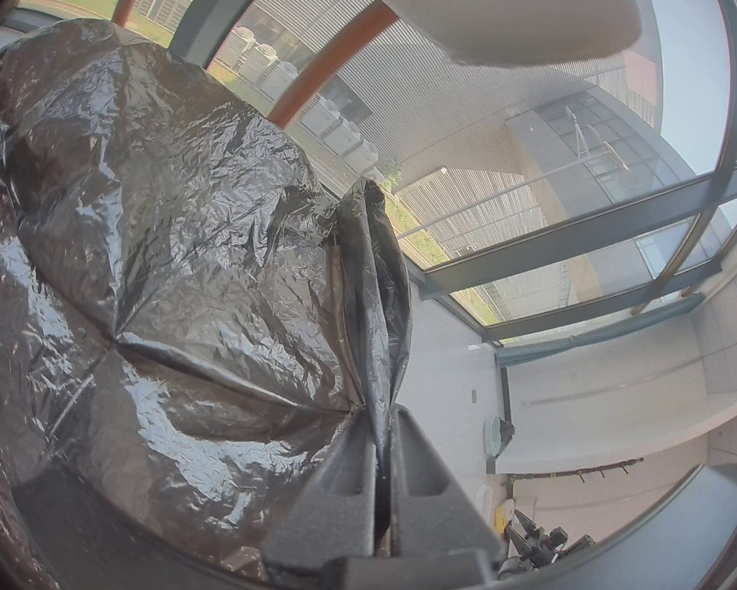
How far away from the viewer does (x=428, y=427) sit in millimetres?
1170

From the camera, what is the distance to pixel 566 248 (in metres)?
0.903

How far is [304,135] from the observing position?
0.698m

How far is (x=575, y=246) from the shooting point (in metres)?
0.871

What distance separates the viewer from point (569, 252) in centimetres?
89.0
